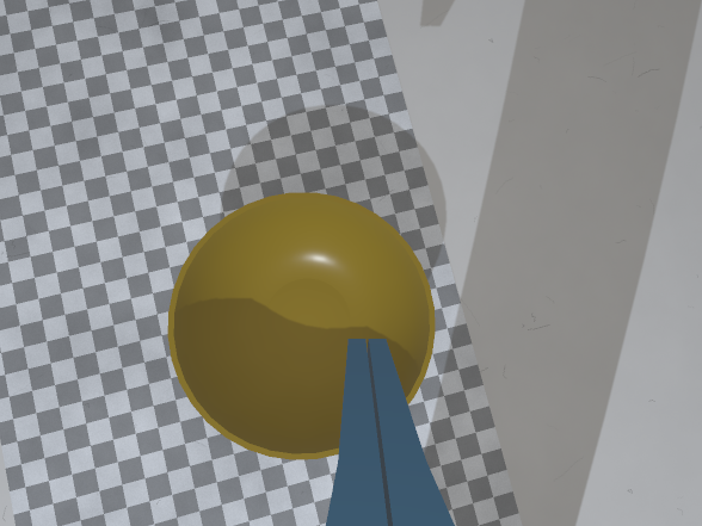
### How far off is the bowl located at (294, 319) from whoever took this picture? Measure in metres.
0.285m

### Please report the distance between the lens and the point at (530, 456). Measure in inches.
11.3in

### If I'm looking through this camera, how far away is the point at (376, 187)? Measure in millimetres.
303mm

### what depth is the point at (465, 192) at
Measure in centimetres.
30.7cm

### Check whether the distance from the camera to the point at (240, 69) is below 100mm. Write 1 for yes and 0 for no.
0

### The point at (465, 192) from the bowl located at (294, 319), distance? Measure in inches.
5.5in

